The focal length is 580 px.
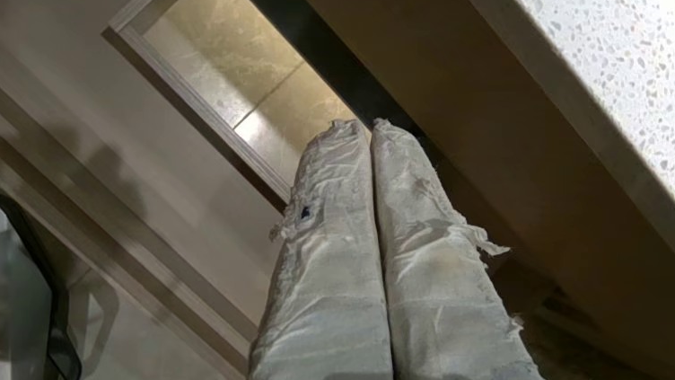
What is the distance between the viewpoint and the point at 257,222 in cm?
83.5

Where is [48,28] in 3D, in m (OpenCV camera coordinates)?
(-0.374, -0.209, 0.726)

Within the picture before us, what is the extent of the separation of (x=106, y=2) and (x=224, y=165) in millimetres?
265

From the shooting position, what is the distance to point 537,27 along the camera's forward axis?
301 millimetres

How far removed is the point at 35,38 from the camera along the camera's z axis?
724 mm

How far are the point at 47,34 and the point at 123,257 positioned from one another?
0.319 meters

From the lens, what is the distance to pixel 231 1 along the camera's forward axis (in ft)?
2.680

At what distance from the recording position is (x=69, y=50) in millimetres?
737

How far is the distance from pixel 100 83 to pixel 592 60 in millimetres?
636

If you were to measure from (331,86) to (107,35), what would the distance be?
0.322 m

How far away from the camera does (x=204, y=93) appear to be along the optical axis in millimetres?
801

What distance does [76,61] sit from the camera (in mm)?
740

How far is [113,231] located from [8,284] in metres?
0.213

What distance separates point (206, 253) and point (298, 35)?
13.51 inches

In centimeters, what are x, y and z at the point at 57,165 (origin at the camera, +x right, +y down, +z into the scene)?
(-33.6, -2.9, 67.9)

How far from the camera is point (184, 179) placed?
0.797 metres

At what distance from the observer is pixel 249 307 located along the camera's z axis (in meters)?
0.846

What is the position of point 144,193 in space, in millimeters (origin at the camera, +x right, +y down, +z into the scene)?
(-266, 5, 787)
